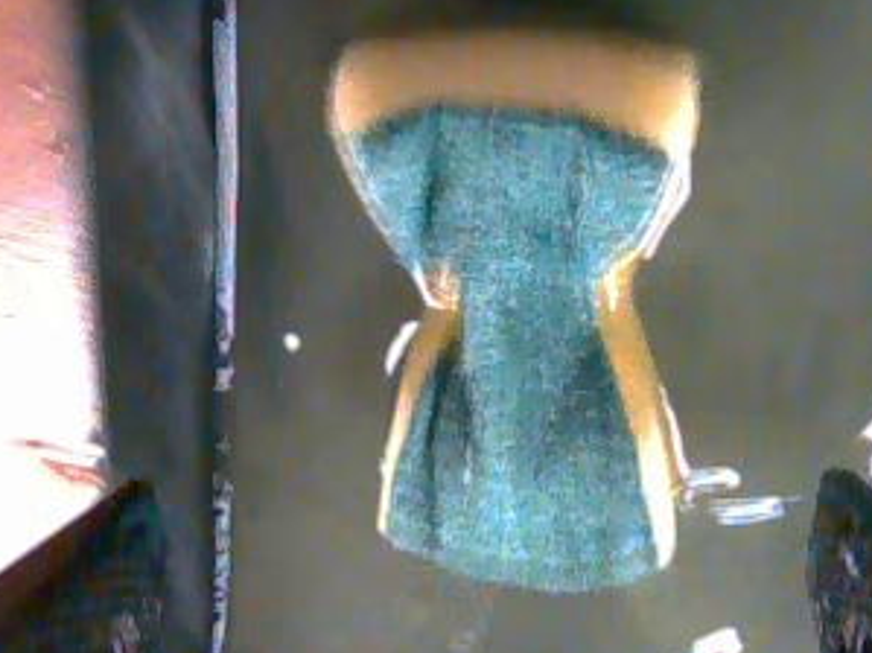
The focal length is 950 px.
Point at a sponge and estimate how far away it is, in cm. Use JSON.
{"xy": [514, 132], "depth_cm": 14.2}
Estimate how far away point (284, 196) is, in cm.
17.9
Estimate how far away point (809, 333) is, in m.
0.171
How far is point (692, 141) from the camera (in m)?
0.159
